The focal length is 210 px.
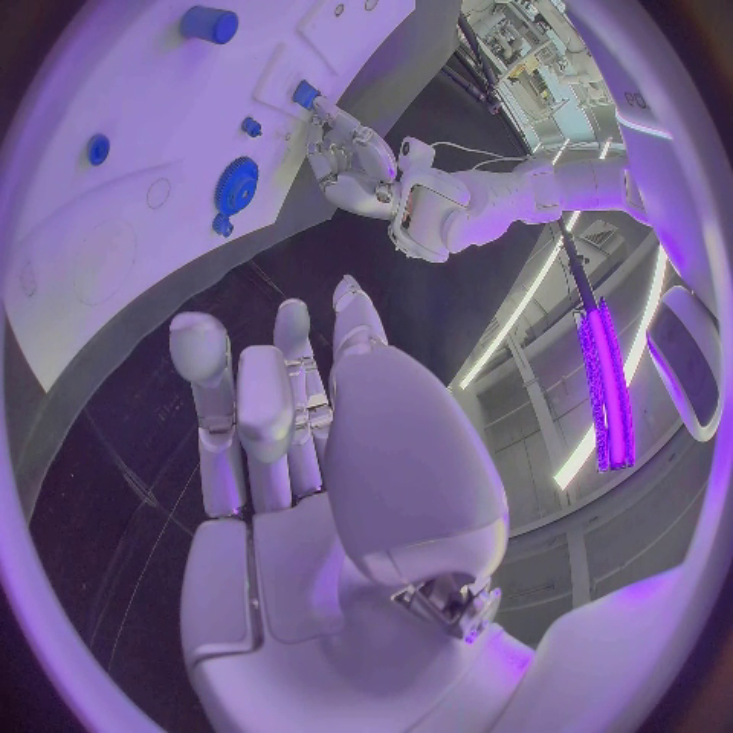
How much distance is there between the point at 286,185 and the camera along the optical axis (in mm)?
293

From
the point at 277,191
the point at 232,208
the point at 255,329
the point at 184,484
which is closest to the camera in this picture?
the point at 232,208

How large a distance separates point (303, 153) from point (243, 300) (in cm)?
58.2

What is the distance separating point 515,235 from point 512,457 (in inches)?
68.59

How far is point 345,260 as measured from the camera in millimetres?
856

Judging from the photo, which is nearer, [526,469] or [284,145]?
[284,145]

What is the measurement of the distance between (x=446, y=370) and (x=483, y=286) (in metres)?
0.437

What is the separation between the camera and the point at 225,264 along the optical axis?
0.293 metres

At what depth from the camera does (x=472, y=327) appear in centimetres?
105.5

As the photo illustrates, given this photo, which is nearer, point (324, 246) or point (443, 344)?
point (324, 246)

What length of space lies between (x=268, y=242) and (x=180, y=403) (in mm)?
544

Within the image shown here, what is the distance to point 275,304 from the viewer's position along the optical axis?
81.3 centimetres

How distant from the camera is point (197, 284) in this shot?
0.818 feet

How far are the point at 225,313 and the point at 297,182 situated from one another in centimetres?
52.4

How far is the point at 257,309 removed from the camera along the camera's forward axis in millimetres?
756

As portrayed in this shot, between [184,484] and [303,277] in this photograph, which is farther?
[303,277]

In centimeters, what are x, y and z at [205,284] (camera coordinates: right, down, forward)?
(-24.5, -10.4, 26.6)

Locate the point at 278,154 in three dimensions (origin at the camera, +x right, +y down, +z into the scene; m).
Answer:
(-0.111, -0.234, 0.215)

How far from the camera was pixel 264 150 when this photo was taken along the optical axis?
186mm

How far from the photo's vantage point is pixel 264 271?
0.797 meters

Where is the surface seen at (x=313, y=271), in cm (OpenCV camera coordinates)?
(-19.7, -33.2, 85.1)

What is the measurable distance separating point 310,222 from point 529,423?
2384 mm

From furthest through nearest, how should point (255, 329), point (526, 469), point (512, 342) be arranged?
point (512, 342) > point (526, 469) > point (255, 329)
